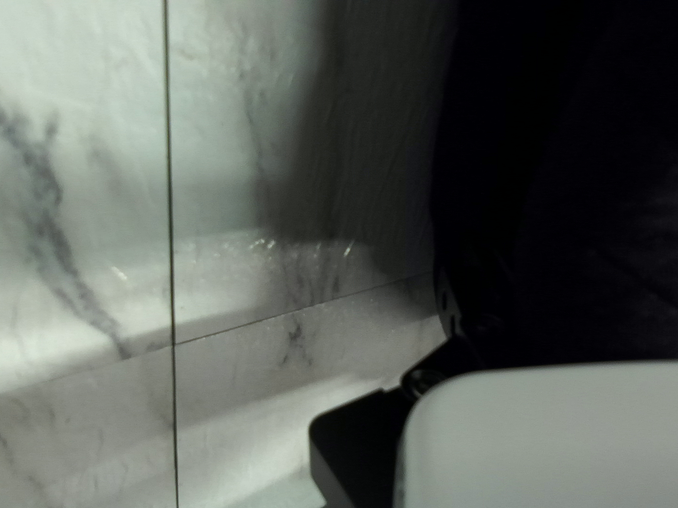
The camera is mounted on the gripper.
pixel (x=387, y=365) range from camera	21.3 cm
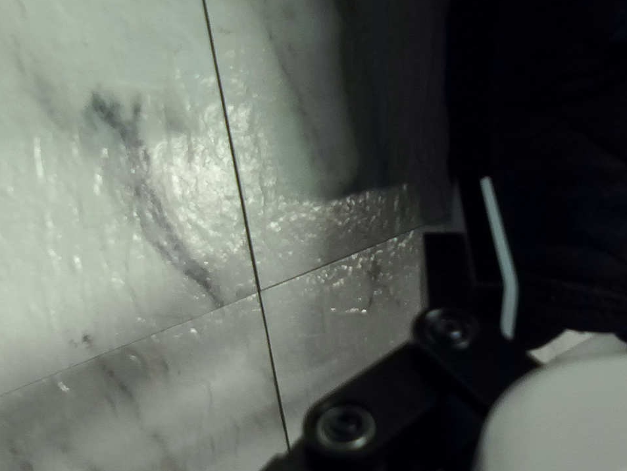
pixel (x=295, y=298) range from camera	22.2 cm
